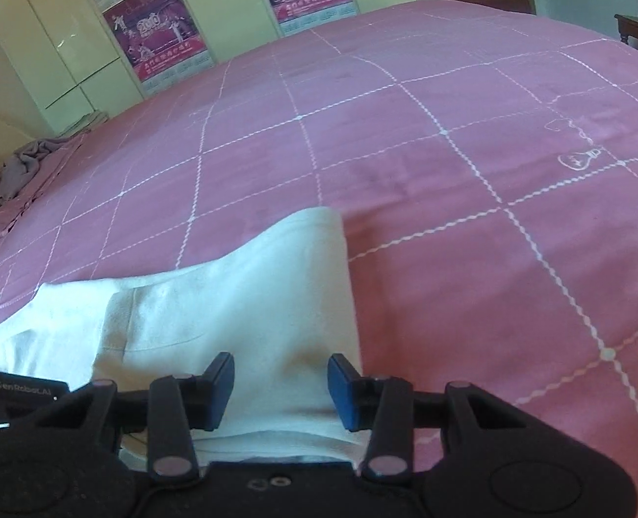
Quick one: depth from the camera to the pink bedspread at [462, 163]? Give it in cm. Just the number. 32.6
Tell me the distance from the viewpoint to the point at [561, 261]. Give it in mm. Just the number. 213
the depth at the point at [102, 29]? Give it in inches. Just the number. 51.2
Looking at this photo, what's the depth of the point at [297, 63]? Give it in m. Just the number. 0.745
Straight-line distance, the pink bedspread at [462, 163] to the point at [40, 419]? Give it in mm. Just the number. 357
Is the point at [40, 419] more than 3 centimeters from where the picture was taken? Yes
